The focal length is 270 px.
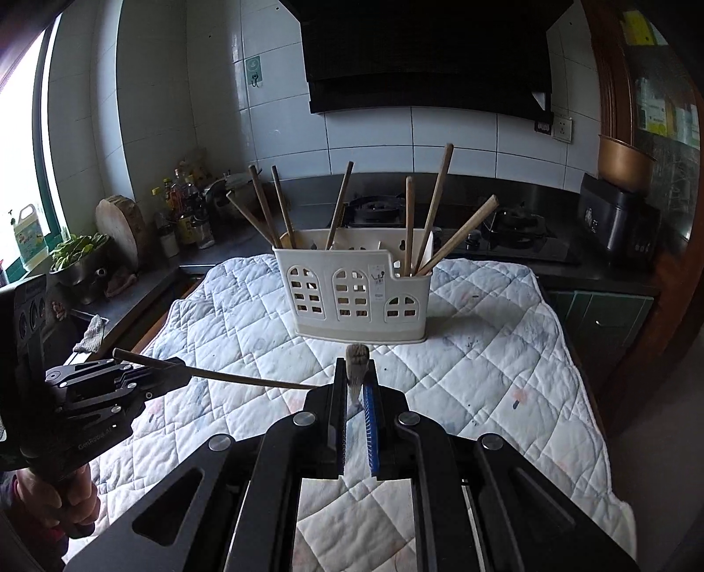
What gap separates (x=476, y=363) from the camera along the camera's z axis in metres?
0.33

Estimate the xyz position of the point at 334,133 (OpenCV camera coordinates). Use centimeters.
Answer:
(-6.4, -64.9, 91.8)

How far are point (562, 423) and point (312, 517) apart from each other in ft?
0.97

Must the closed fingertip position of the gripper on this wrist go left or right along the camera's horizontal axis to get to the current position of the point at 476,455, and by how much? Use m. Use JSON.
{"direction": "right", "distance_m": 0.036}

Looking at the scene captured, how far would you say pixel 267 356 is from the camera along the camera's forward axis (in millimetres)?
372

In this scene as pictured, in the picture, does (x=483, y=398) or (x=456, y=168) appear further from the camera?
(x=456, y=168)

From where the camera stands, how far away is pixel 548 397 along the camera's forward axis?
258 millimetres

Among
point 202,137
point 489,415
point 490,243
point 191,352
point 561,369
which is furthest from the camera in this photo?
point 202,137

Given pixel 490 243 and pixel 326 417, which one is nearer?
pixel 326 417

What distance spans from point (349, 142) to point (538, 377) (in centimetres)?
99.7

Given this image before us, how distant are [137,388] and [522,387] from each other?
0.39m

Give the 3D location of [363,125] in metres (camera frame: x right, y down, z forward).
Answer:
(0.049, -0.665, 0.877)

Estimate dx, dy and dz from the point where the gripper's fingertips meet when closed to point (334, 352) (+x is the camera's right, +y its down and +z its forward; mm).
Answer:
(-24, 36, 243)

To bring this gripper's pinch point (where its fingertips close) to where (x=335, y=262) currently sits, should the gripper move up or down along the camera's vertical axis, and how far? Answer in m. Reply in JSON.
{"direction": "up", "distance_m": 0.079}

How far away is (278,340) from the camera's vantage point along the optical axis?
39.8 cm

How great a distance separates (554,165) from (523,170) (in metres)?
0.15

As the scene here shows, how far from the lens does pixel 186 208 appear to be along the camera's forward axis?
79.4 cm

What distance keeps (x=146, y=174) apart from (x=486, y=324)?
121.6cm

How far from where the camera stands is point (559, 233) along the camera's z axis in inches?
27.54

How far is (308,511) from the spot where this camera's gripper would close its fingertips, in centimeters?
18.2

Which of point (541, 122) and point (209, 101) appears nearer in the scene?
point (541, 122)

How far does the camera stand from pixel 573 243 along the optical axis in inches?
25.22

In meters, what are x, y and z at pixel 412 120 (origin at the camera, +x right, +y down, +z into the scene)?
(0.231, -0.668, 0.829)

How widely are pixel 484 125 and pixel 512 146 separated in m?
0.14

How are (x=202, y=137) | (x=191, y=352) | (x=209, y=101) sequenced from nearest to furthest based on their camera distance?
(x=191, y=352) → (x=209, y=101) → (x=202, y=137)

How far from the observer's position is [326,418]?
0.270ft

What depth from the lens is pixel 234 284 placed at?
553 mm
